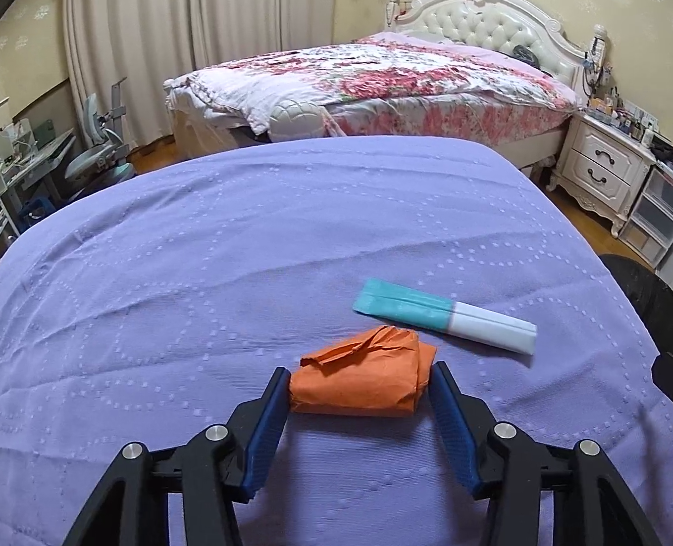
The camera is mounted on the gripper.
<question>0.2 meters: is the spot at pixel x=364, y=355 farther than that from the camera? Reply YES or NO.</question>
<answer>NO</answer>
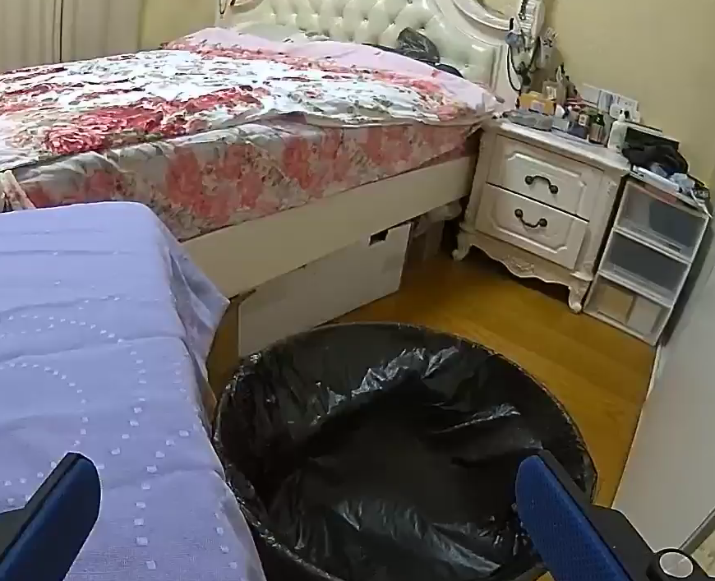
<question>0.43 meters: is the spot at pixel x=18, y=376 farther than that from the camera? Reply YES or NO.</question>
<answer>NO</answer>
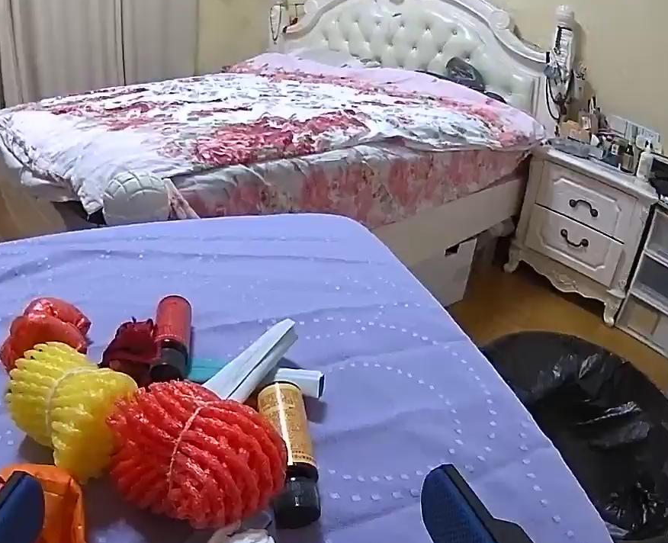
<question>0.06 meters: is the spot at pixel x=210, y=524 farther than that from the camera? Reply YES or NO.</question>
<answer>YES</answer>
